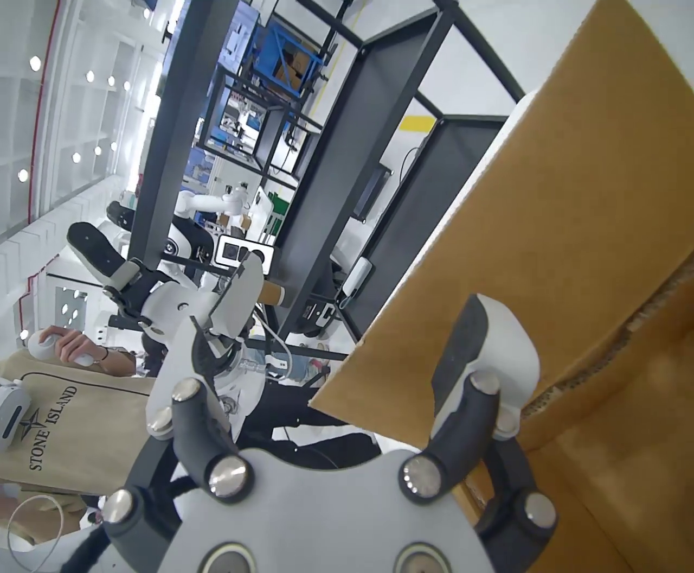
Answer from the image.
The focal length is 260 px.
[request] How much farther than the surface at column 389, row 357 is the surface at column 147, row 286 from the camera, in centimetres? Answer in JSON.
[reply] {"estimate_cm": 6.9}
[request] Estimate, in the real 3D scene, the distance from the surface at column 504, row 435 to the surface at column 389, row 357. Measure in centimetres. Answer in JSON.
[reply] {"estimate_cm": 7.2}
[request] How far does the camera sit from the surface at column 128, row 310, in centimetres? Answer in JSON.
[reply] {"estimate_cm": 20.3}
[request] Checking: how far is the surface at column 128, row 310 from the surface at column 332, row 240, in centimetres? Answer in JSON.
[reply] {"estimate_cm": 40.9}
